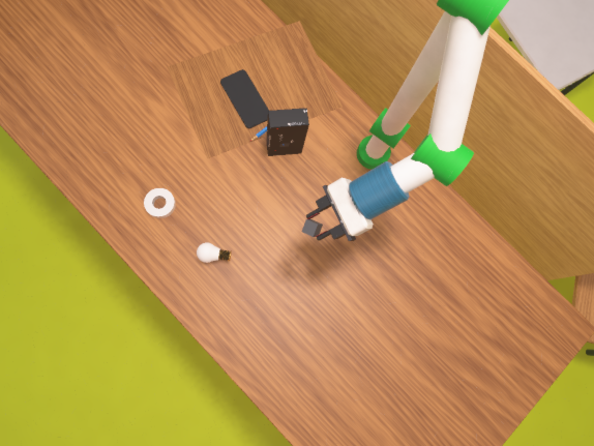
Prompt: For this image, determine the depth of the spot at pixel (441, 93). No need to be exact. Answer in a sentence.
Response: I'd say 0.61 m.

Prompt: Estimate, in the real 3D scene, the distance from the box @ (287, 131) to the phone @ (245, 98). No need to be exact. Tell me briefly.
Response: About 0.22 m, straight-line.

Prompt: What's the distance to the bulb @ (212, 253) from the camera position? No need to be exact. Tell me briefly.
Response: Maybe 1.05 m.

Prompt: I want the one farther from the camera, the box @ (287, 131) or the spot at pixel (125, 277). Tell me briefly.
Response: The spot at pixel (125, 277), I'd say.

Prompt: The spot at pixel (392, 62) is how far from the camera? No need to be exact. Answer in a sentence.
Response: I'd estimate 1.43 m.

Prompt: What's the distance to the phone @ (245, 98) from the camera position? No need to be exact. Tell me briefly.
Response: Roughly 1.17 m.

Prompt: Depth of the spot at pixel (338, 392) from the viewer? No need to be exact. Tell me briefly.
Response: Approximately 1.04 m.

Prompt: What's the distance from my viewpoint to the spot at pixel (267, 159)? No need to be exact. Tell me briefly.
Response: 1.15 m, roughly.

